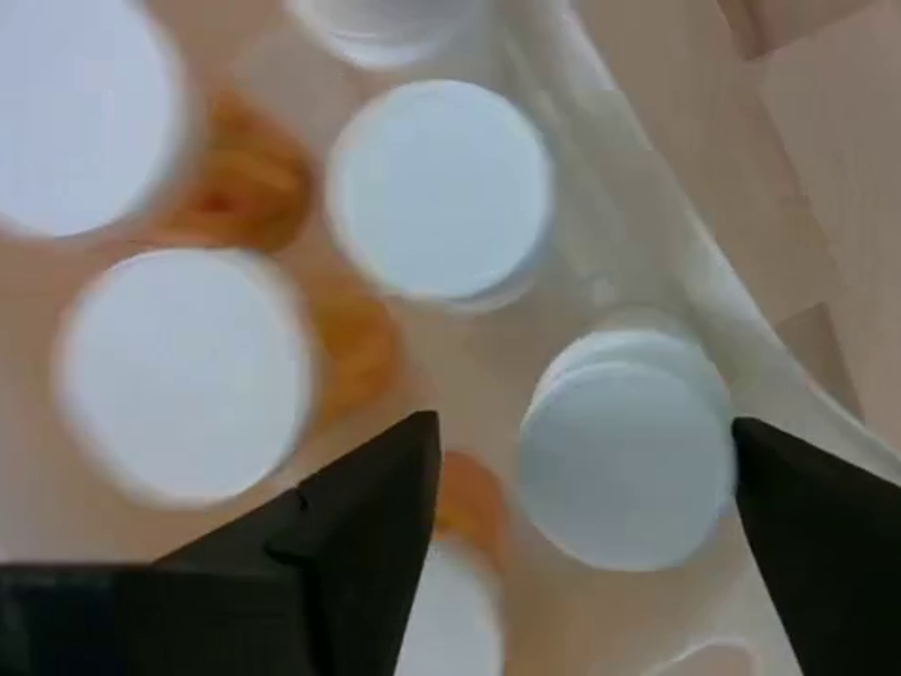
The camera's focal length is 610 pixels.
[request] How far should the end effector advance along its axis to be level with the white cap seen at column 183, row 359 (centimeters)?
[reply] Around 0.5 cm forward.
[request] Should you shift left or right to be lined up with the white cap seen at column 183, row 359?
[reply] Left, as far as I can tell.
